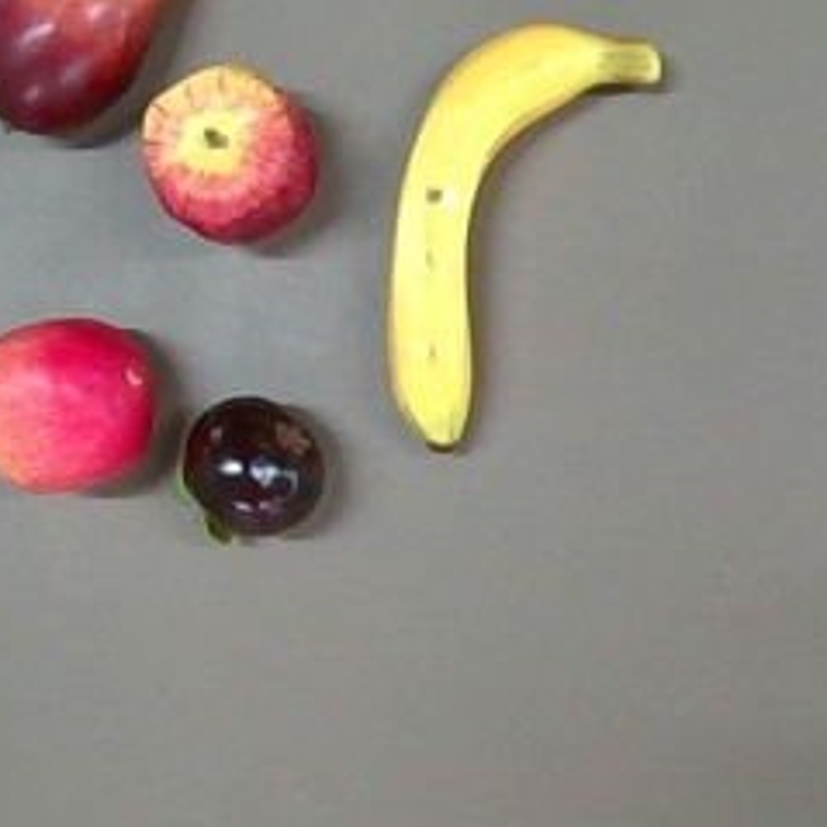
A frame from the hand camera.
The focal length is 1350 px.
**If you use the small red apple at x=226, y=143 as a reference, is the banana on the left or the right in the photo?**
right

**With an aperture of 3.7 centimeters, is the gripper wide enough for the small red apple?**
no

